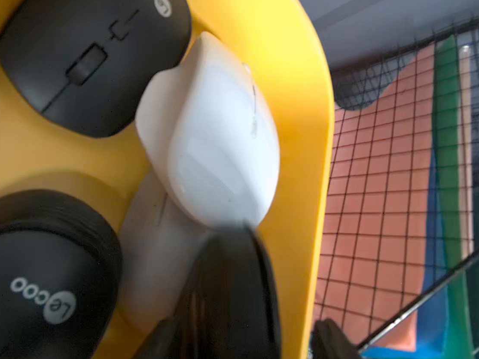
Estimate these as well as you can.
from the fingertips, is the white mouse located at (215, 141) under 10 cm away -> yes
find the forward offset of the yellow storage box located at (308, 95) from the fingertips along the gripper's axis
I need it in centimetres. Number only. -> 12.1
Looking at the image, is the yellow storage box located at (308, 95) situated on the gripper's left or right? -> right
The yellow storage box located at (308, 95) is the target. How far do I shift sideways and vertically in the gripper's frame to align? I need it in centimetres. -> 3.6 right; 4.5 up
